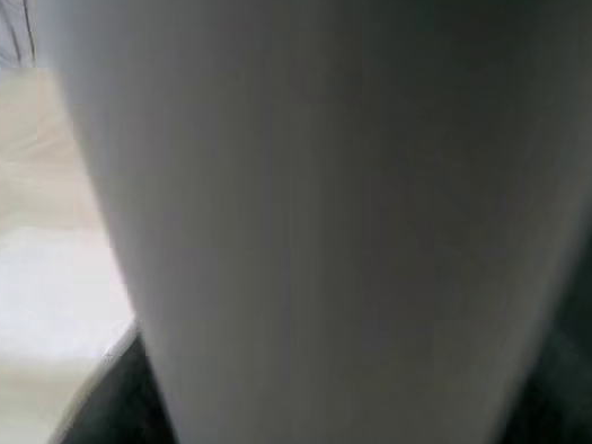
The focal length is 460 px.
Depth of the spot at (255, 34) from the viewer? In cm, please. 4.1 centimetres
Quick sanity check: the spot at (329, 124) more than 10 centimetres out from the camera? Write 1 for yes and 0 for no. 0
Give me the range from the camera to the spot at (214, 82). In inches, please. 1.7 inches
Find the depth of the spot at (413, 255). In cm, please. 5.1 centimetres
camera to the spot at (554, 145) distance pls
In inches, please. 2.5 inches
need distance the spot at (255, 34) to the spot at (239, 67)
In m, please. 0.003 metres
